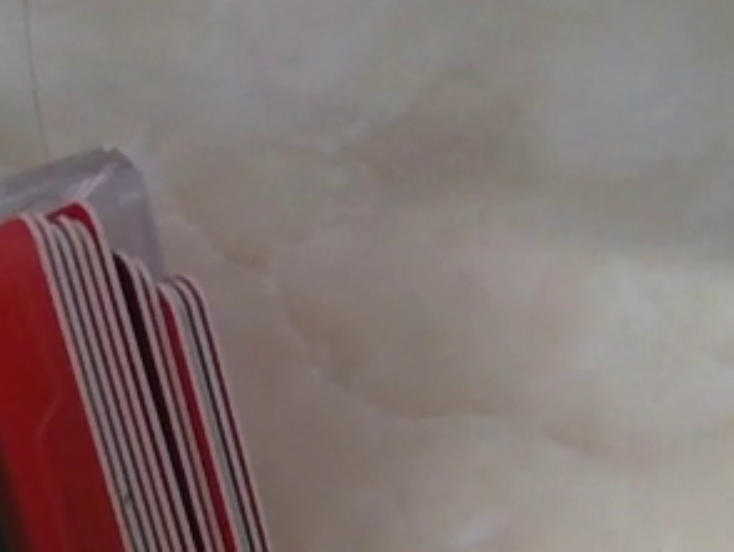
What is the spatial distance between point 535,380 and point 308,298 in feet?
0.124

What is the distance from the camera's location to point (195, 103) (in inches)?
6.03

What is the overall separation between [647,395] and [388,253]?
4.6cm

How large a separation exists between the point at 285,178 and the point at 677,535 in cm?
8.4

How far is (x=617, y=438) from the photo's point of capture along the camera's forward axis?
15.9 centimetres

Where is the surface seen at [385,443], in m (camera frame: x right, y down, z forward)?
(0.003, 0.027, 0.158)

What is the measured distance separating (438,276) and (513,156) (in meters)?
0.021

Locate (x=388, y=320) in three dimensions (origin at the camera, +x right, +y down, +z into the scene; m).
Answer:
(0.003, 0.007, 0.156)

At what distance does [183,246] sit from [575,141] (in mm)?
62

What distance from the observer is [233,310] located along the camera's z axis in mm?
155

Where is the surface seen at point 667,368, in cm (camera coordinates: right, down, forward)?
(4.6, 1.5, 15.9)

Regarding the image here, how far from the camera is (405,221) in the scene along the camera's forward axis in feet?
0.510

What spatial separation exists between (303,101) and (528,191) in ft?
0.121

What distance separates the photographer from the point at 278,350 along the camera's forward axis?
0.511 feet

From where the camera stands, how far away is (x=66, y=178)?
15.3cm

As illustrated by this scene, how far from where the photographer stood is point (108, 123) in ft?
0.500

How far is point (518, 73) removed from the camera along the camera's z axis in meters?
0.155

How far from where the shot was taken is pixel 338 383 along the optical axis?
157 millimetres
